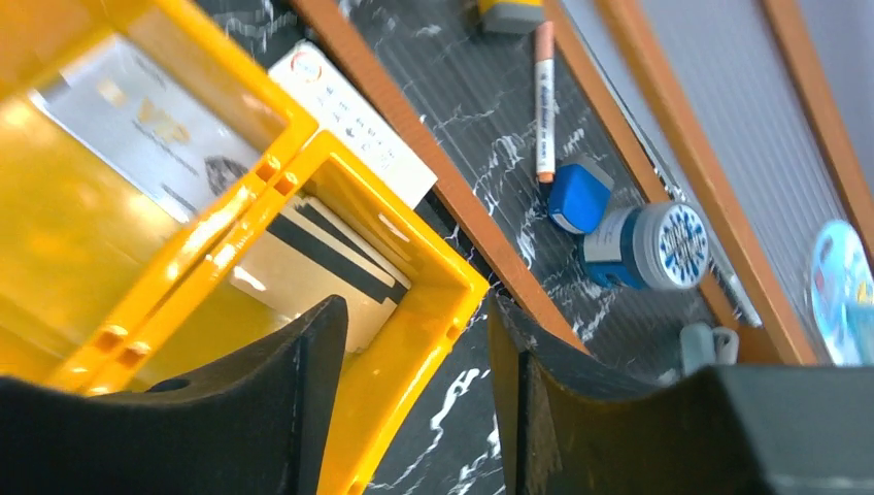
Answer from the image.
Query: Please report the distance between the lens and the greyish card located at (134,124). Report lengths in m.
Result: 0.231 m.
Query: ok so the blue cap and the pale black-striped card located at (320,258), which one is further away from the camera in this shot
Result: The blue cap.
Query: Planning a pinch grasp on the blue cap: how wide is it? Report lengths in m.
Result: 0.048 m.
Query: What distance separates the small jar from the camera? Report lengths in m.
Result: 0.306 m.
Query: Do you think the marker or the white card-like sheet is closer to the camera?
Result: The white card-like sheet.
